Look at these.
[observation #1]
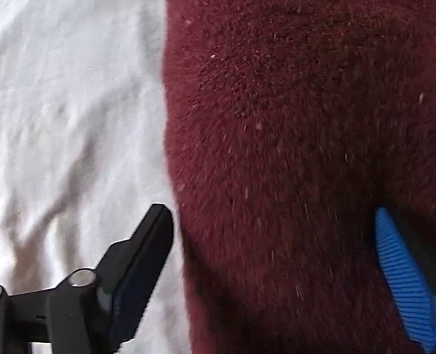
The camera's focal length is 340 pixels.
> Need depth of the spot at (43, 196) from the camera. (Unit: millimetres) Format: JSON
{"value_mm": 187}
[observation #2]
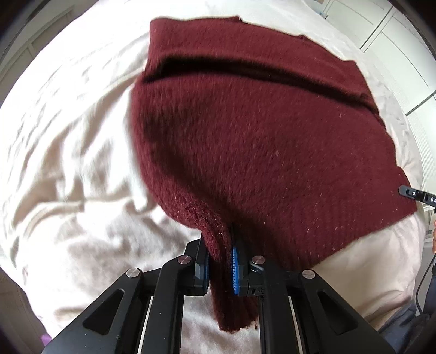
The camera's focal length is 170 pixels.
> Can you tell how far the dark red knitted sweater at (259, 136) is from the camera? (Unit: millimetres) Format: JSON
{"value_mm": 155}
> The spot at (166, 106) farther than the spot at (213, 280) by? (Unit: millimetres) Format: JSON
{"value_mm": 58}
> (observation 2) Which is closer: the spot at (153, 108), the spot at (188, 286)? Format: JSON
{"value": "spot at (188, 286)"}
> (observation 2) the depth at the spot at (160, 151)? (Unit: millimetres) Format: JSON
{"value_mm": 145}
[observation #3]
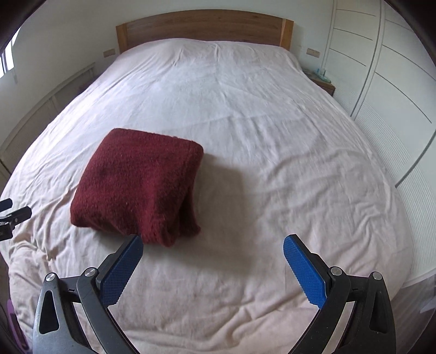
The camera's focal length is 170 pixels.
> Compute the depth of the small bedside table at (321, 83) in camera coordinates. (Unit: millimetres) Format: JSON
{"value_mm": 1340}
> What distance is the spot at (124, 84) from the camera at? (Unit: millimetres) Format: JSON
{"value_mm": 751}
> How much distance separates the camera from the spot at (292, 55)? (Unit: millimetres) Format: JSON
{"value_mm": 1121}
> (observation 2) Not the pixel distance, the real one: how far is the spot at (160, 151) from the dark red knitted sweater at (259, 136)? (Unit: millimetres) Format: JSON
{"value_mm": 94}
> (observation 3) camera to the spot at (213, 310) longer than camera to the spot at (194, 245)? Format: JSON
{"value": false}
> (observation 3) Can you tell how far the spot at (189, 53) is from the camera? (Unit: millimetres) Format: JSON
{"value_mm": 1024}
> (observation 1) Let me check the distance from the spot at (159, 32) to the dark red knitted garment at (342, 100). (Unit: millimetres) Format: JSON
{"value_mm": 137}
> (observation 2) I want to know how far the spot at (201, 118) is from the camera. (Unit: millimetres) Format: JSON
{"value_mm": 156}
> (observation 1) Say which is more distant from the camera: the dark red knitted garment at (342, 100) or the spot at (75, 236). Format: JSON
{"value": "spot at (75, 236)"}
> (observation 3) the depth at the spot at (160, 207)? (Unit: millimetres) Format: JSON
{"value_mm": 223}
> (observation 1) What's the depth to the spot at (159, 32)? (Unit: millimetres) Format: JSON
{"value_mm": 206}
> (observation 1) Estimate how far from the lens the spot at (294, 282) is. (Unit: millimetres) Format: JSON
{"value_mm": 113}
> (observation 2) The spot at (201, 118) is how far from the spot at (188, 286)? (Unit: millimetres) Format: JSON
{"value_mm": 143}
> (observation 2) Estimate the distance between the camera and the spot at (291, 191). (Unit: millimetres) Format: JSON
{"value_mm": 149}
